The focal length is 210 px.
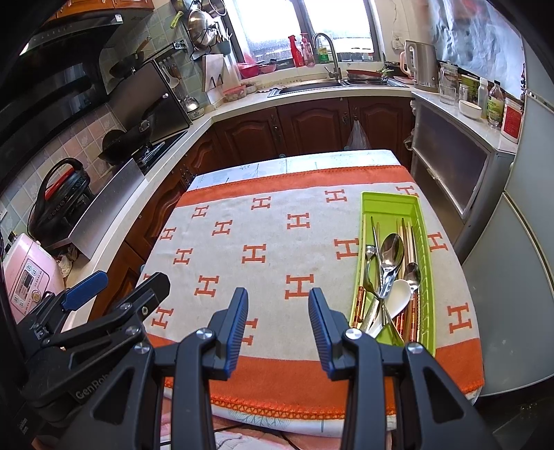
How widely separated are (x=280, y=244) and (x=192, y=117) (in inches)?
42.06

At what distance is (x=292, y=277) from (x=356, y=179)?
0.301m

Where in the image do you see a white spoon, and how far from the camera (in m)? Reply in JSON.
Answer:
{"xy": [399, 294], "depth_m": 0.261}

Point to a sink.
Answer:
[312,85]

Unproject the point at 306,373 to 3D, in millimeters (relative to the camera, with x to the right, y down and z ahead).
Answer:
(39, 182, 243)

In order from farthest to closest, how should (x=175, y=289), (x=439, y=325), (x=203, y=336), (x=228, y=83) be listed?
(x=228, y=83)
(x=175, y=289)
(x=439, y=325)
(x=203, y=336)

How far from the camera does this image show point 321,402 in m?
0.210

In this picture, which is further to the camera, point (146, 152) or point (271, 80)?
point (271, 80)

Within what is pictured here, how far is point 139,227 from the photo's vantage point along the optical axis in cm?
54.0

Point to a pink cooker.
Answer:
(28, 277)

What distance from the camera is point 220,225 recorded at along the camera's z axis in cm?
48.6

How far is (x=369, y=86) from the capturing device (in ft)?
2.681

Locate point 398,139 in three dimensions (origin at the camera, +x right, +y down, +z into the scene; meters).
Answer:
(0.678, -0.558, 0.949)

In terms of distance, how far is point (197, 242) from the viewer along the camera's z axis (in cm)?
46.8

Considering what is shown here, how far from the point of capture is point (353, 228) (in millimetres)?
387

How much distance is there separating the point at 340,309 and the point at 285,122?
38.77 inches

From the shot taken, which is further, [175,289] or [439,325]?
[175,289]

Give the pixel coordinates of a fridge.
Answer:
(526, 215)

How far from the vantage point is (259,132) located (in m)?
1.027

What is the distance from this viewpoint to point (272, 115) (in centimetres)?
94.9

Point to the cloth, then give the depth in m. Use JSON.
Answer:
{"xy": [263, 242], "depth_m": 0.417}

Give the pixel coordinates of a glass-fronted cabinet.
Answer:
(454, 156)

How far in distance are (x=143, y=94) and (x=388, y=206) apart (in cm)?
117.9
